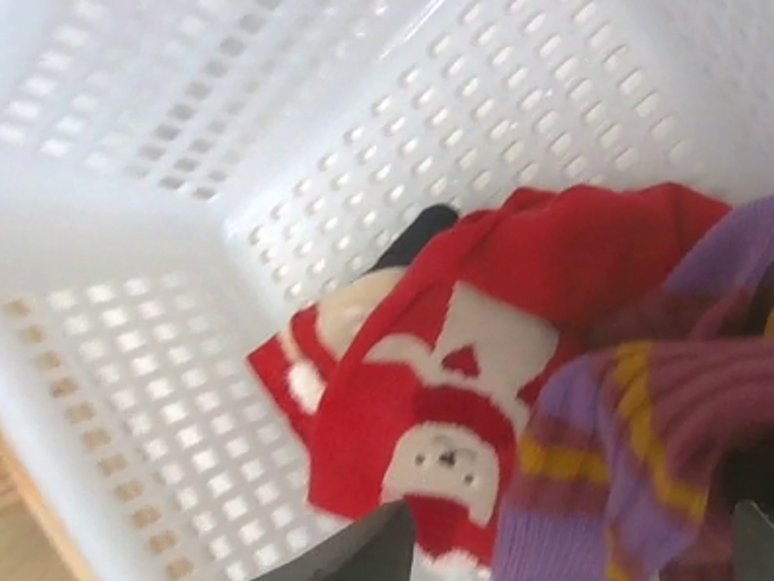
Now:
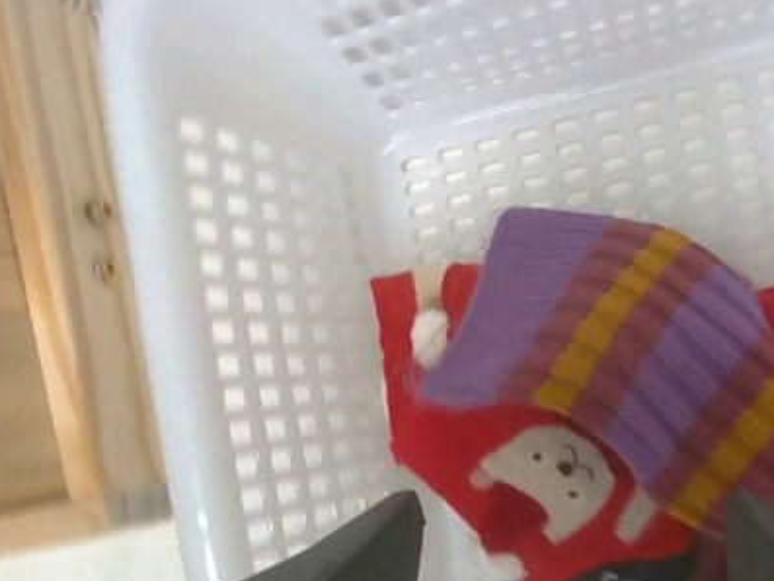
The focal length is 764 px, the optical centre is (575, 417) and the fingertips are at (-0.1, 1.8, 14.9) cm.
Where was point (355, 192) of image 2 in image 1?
[216, 283]
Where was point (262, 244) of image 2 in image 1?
[130, 370]
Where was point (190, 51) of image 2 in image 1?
out of view
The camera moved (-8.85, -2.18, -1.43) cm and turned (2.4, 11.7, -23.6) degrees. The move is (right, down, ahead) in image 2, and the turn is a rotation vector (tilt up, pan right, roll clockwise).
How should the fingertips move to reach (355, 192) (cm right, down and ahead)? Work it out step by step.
Match in image 1: (216, 283)
Lens distortion: small
Without the rotation = (216, 283) rotated by (-2.4, -11.7, 23.6) degrees = (104, 121)
Disparity in x = 104 − 355 = -251 px
Pixels from centre = 104 − 575 = -471 px
Depth = (focal length × move right − pixels from centre × move ahead) ÷ disparity = (764 × (-8.85) − (-471) × (-1.43)) ÷ (-251) = (-6761.4 − 673.53) ÷ (-251) = -7434.93 ÷ (-251) = 29.6 cm
Right of the camera = (x − centre x) × depth ÷ focal length = (355 − 575) × 29.6 ÷ 764 = -8.5 cm
Down from the camera = (y − centre y) × depth ÷ focal length = (192 − 417) × 29.6 ÷ 764 = -8.7 cm
Offset = (right, down, depth) − fingertips = (-8.5, -8.7, 29.6) − (-0.1, 1.8, 14.9) = (-8.4, -10.5, 14.7) cm
Between the fingers? no
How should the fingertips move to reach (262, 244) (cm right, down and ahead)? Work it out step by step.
Match in image 1: (130, 370)
Lens distortion: small
Without the rotation = (130, 370) rotated by (-2.4, -11.7, 23.6) degrees = (-40, 162)
Disparity in x = -40 − 262 = -302 px
Pixels from centre = -40 − 575 = -615 px
Depth = (focal length × move right − pixels from centre × move ahead) ÷ disparity = (764 × (-8.85) − (-615) × (-1.43)) ÷ (-302) = (-6761.4 − 879.45) ÷ (-302) = -7640.85 ÷ (-302) = 25.3 cm
Right of the camera = (x − centre x) × depth ÷ focal length = (262 − 575) × 25.3 ÷ 764 = -10.4 cm
Down from the camera = (y − centre y) × depth ÷ focal length = (244 − 417) × 25.3 ÷ 764 = -5.7 cm
Offset = (right, down, depth) − fingertips = (-10.4, -5.7, 25.3) − (-0.1, 1.8, 14.9) = (-10.3, -7.5, 10.4) cm
Between the fingers? no
